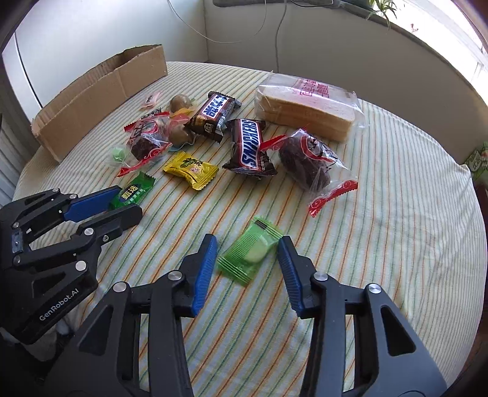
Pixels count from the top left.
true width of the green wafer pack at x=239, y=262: 2.1cm
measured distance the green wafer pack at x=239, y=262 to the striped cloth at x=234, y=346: 5.7cm
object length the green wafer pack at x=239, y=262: 4.6cm
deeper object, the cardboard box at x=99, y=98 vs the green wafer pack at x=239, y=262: The cardboard box
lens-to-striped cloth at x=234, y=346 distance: 8.6cm
